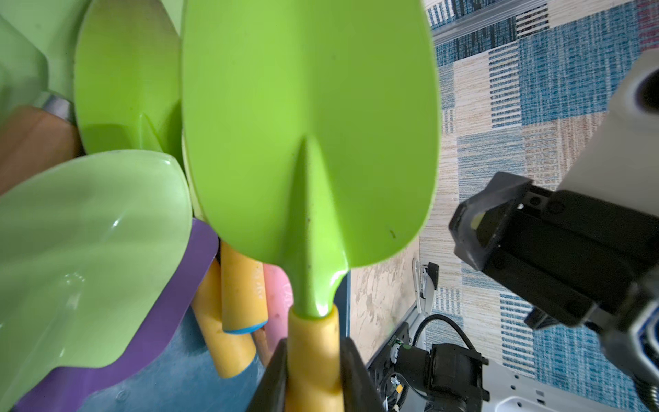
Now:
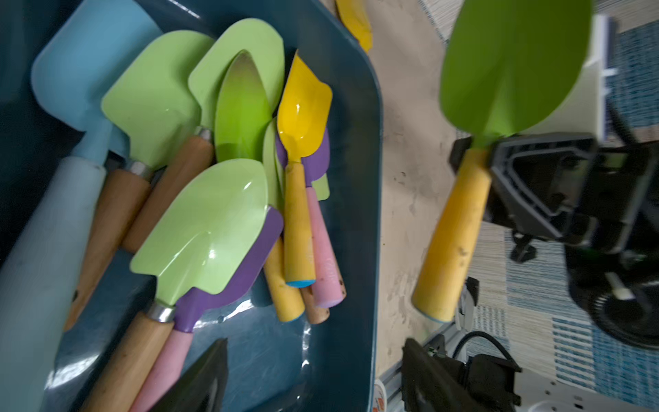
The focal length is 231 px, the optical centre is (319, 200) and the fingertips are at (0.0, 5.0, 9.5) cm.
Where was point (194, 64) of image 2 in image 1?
out of view
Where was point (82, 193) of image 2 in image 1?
out of view
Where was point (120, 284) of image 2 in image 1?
out of view
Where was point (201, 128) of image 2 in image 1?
[50, 95]
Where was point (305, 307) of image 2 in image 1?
[256, 349]
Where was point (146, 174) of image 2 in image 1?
out of view
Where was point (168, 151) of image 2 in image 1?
out of view
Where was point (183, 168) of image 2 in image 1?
[8, 161]
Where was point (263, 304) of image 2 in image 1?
[196, 351]
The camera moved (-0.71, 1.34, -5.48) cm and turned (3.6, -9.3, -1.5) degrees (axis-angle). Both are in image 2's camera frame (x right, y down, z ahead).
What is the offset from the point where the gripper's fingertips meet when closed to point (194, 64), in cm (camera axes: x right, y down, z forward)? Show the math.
In image 1: out of view, so can't triangulate
Depth ≈ 15.5 cm
Right of the camera ≈ -8.4 cm
Down from the camera ≈ -8.6 cm
From the fingertips = (right, down, depth) − fingertips = (-8.4, -8.6, 15.5) − (0.0, 5.0, 9.5) = (-8.4, -13.6, 6.0) cm
If I closed now, would that point be between the fingertips? no
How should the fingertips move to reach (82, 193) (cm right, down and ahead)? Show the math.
In image 1: out of view, so can't triangulate
Depth ≈ 11.2 cm
Right of the camera = (x − centre x) × depth / focal length = (82 − 319) × 11.2 / 231 = -11.5 cm
Down from the camera = (y − centre y) × depth / focal length = (193 − 200) × 11.2 / 231 = -0.3 cm
From the fingertips = (right, down, depth) − fingertips = (-11.5, -0.3, 11.2) − (0.0, 5.0, 9.5) = (-11.5, -5.3, 1.7) cm
If I closed now, would that point be between the fingertips? no
